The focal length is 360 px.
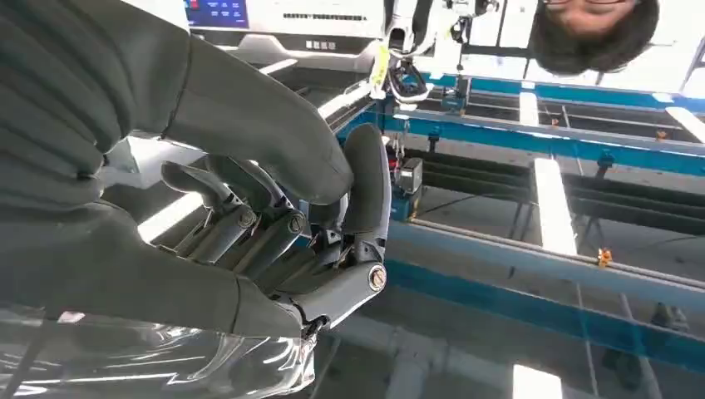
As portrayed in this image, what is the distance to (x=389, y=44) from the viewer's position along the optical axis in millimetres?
1682

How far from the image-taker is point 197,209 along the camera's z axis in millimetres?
2870

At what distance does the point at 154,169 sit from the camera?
3.441 m

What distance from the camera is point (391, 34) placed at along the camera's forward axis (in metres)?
1.647

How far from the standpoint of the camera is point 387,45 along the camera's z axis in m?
1.693

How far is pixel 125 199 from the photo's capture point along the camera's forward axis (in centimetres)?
336.3

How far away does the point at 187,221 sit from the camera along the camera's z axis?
2833 mm
